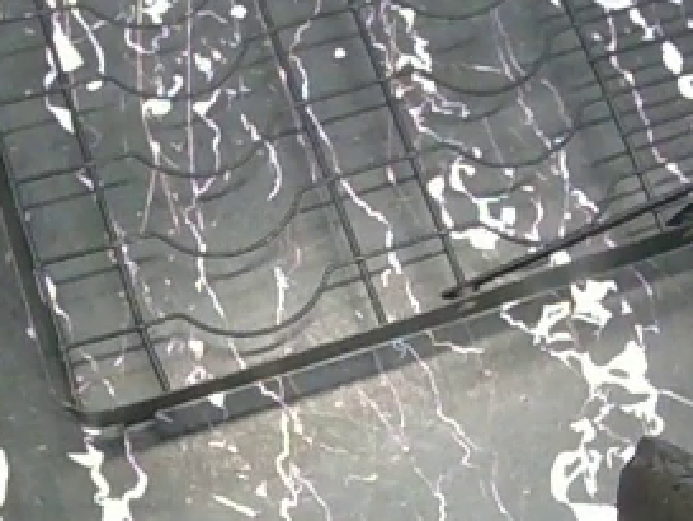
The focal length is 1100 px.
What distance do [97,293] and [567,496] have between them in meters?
0.212

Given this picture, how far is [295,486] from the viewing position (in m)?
0.442

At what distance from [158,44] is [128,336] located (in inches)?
5.18

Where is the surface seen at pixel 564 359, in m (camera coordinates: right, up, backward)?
(0.092, -0.042, -0.467)

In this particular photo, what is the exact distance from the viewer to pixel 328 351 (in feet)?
1.419

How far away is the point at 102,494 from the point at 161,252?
10.3 cm

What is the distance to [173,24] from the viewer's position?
1.608 ft

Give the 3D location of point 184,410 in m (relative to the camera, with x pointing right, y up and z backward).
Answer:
(-0.067, -0.062, -0.446)

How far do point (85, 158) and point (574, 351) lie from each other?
224 mm

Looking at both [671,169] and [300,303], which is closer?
[300,303]

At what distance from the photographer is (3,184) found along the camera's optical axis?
18.16 inches

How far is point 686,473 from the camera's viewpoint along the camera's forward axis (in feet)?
0.414

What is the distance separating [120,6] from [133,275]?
12.4 cm

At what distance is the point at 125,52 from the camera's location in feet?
1.592

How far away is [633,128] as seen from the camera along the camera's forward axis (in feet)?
1.588

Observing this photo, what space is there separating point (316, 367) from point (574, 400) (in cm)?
11.0

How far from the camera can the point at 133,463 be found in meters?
0.439

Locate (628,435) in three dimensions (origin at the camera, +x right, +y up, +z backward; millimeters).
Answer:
(118, -74, -461)

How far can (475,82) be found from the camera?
49.7cm

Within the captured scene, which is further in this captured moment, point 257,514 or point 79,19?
point 79,19

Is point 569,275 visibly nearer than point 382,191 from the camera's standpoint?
Yes
